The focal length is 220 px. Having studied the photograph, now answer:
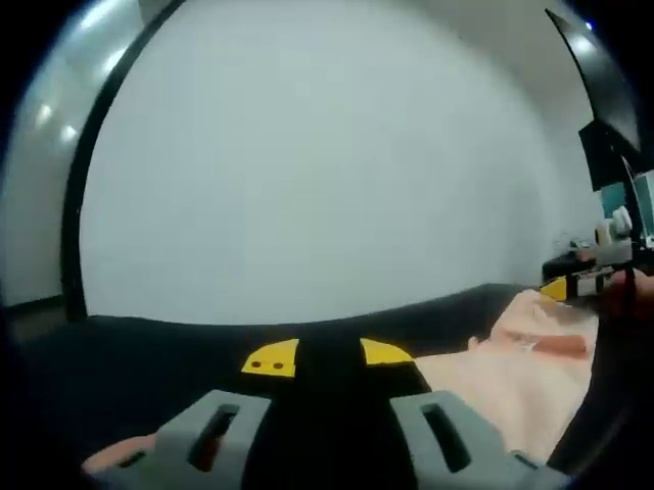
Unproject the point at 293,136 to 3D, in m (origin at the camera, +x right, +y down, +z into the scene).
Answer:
(-0.082, -0.240, 0.429)

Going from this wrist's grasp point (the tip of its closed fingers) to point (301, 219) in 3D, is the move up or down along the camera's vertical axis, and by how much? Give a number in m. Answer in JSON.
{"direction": "up", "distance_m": 0.102}

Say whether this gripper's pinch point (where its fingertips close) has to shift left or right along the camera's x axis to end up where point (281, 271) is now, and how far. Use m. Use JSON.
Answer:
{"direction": "left", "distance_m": 0.096}

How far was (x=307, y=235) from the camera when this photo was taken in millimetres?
435

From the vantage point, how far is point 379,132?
488 mm

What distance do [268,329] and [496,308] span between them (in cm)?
45.9

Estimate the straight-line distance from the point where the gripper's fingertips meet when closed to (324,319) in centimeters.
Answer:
33.3

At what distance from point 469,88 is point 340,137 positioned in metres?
0.757

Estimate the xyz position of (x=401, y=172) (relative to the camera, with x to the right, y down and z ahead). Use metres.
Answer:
(0.174, -0.184, 0.501)

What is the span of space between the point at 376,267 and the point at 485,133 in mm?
742

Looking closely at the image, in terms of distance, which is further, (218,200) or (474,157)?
(474,157)

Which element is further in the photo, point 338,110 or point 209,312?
point 338,110

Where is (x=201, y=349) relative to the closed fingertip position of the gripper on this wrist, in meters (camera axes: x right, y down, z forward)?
(-0.190, 0.104, 0.129)

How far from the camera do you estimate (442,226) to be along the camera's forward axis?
53.7 centimetres

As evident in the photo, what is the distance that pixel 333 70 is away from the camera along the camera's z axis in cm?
45.9

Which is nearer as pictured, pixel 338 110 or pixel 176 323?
pixel 176 323

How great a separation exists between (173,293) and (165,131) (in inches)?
14.63

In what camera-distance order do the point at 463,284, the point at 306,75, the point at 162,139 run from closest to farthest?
the point at 162,139, the point at 306,75, the point at 463,284

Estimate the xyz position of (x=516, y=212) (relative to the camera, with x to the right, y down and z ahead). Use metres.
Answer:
(0.801, -0.142, 0.674)

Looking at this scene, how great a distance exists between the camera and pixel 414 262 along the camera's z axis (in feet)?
1.665

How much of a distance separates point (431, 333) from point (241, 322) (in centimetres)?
35.4

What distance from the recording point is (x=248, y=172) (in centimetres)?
40.2

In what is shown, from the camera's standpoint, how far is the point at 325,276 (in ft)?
1.458

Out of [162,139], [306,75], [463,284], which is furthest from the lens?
[463,284]

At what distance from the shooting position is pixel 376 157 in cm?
48.3

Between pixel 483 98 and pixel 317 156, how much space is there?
3.021ft

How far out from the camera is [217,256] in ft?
1.259
